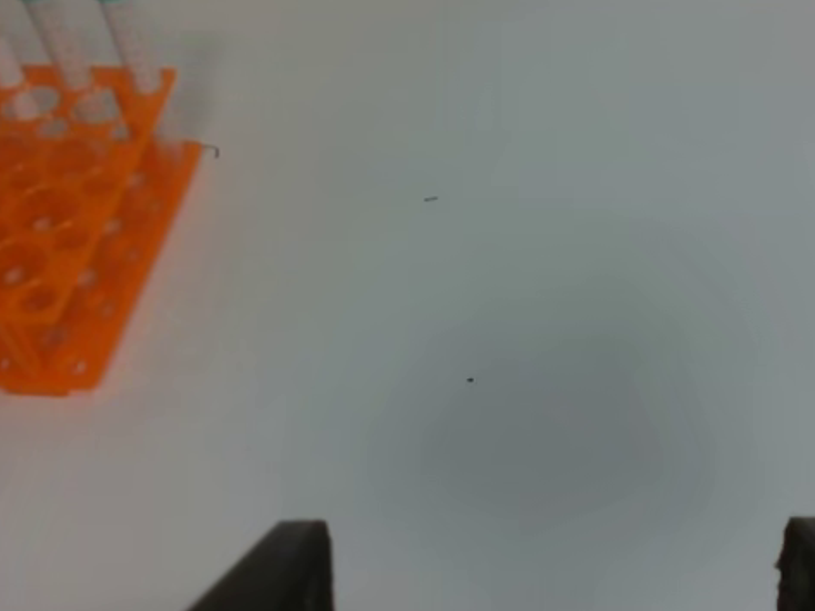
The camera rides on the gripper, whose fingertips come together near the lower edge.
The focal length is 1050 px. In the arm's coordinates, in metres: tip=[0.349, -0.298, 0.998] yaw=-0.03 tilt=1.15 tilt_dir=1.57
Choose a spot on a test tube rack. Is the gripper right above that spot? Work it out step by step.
Test tube rack: at (73, 202)
Going straight down, the gripper lands: below the picture
Gap right in the picture ≈ -0.195 m
Gap up in the picture ≈ 0.295 m
Picture right, in the arm's axes = (cos(yaw), sin(yaw)) = (cos(-0.03), sin(-0.03)) = (1.000, -0.030)
Picture up, in the arm's axes = (-sin(yaw), cos(yaw)) = (0.030, 1.000)
Move = gap right × picture right + gap up × picture up = -0.195 × (1.000, -0.030) + 0.295 × (0.030, 1.000) = (-0.186, 0.301) m
Goal = tip + move = (0.349, -0.298) + (-0.186, 0.301) = (0.163, 0.003) m
Distance to move = √((-0.186)² + 0.301²) = 0.354 m
Lined up (within 0.02 m)? 0.354 ≥ 0.02, so no
